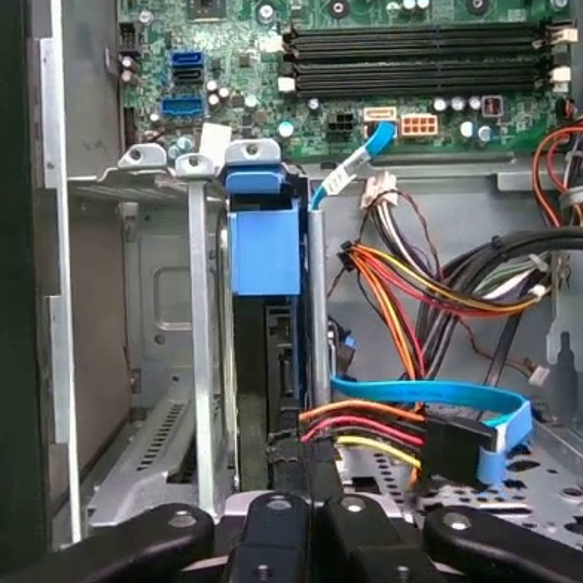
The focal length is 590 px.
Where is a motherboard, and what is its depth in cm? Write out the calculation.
Pixel: (301, 11)
Edges: (119, 17), (568, 17)
Apparent size = 568 − 119 = 449 px
Actual size ≈ 24.7 cm
Depth = focal length × actual size / apparent size = 590 × 24.7 / 449 = 32.5 cm
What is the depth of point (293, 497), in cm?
12.2
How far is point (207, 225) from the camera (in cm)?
19.2
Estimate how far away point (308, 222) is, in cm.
19.5
